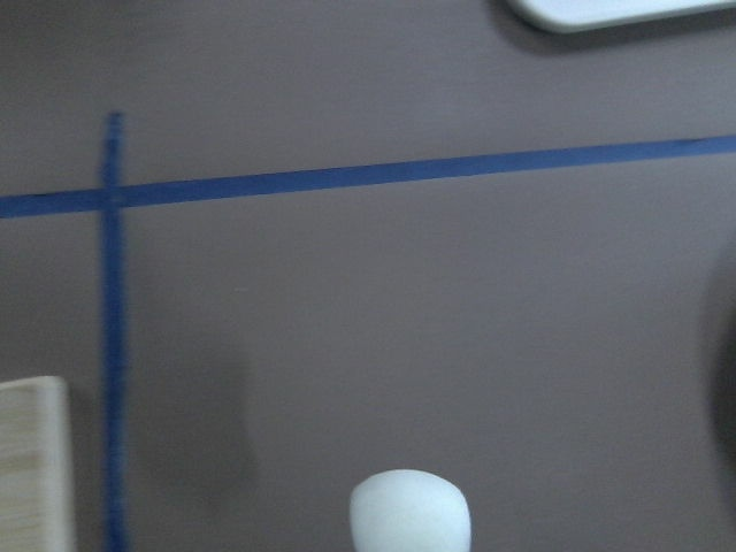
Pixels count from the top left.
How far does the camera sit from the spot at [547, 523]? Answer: Around 0.255m
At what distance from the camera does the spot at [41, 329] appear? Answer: Around 0.225m
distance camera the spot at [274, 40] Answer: Around 0.262m
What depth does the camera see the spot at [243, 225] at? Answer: Around 0.248m
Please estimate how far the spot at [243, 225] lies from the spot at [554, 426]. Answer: Around 0.178m
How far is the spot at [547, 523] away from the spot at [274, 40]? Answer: Around 0.268m
